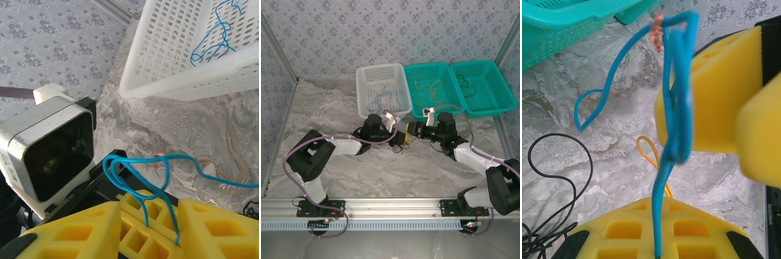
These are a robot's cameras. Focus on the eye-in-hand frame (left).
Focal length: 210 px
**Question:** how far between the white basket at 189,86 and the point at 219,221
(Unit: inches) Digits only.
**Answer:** 5.3

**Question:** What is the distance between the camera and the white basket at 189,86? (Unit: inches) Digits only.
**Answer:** 7.2

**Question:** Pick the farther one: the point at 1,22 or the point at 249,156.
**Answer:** point at 1,22

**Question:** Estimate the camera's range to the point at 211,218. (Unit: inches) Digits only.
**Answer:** 2.7

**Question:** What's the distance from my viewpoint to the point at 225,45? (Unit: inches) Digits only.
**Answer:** 11.2

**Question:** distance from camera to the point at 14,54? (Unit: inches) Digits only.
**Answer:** 25.4

